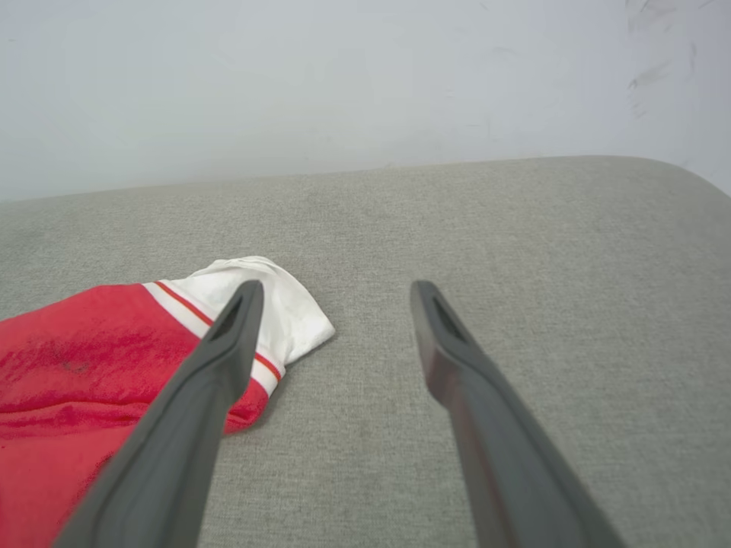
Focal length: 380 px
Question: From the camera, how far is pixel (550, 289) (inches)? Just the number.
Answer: 10.4

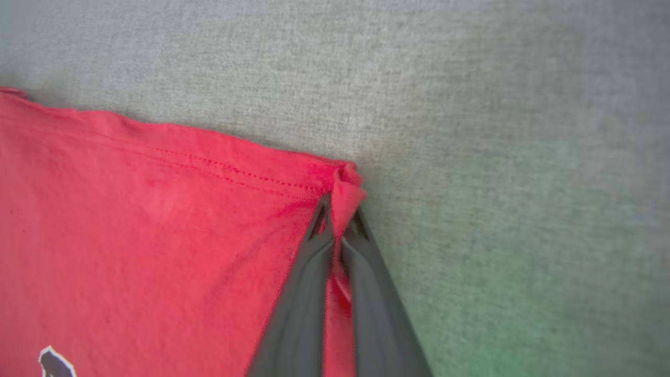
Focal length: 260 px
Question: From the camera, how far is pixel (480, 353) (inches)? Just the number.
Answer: 3.4

